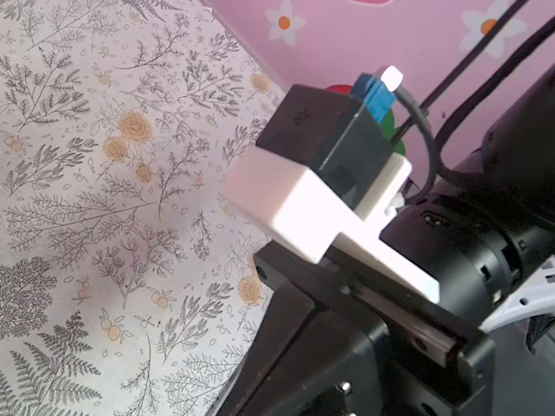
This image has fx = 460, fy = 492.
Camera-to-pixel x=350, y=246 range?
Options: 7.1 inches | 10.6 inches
7.1 inches

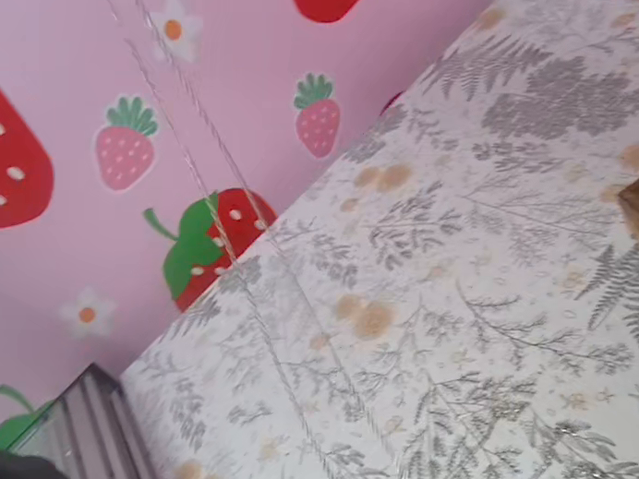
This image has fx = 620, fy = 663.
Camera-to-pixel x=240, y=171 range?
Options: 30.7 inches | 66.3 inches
30.7 inches

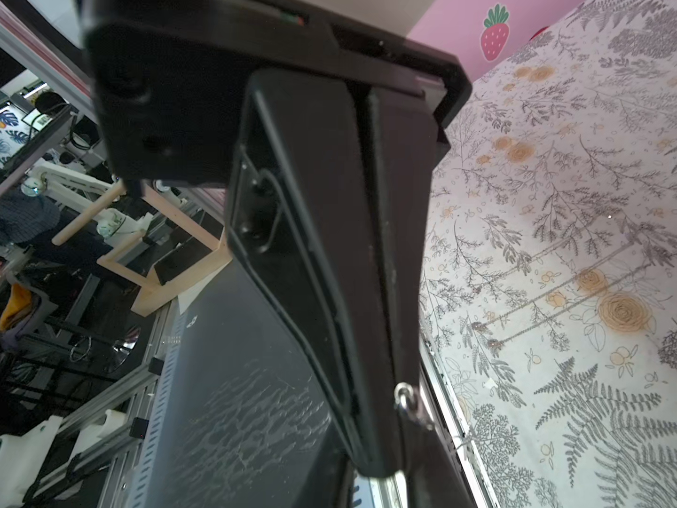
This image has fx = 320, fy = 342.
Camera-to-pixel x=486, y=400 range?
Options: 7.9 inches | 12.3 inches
12.3 inches

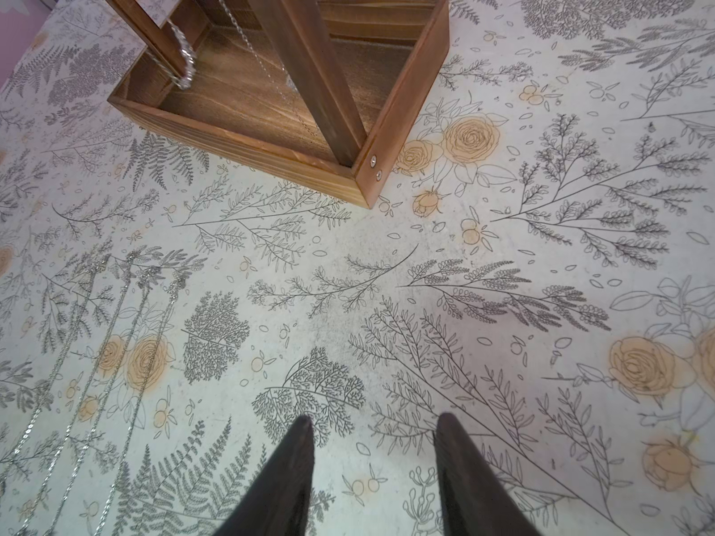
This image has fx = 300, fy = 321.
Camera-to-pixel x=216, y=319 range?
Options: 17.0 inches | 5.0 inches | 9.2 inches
9.2 inches

